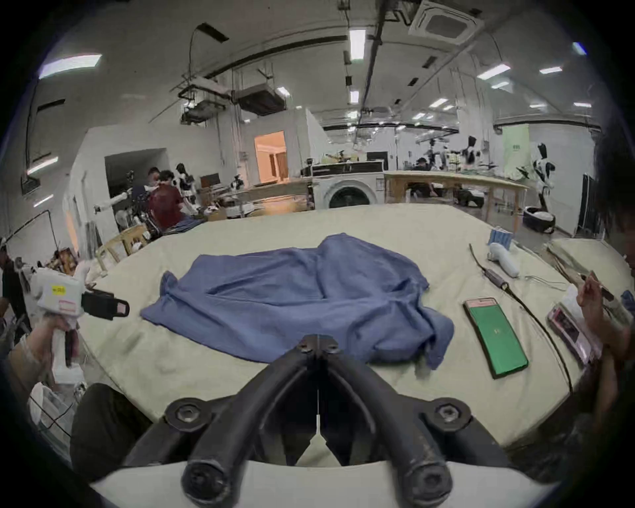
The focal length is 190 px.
What's the depth of pixel [477, 299] in this frame? Give it in metres. Leave out the unit.
=> 0.277
What's the depth of pixel [399, 249] in this frame? Give it in metres. Leave out the unit.
=> 0.519
What's the depth of pixel [368, 264] in this frame? Give it in metres. Leave out the unit.
=> 0.396
What's the depth of pixel [236, 156] in this frame? Give it in metres. Leave out the unit.
=> 5.368
What's the depth of pixel [200, 165] in this frame? Give it in metres. Leave out the unit.
=> 4.668
What's the depth of pixel [181, 387] in this frame? Give it in metres. Leave out the unit.
=> 0.179
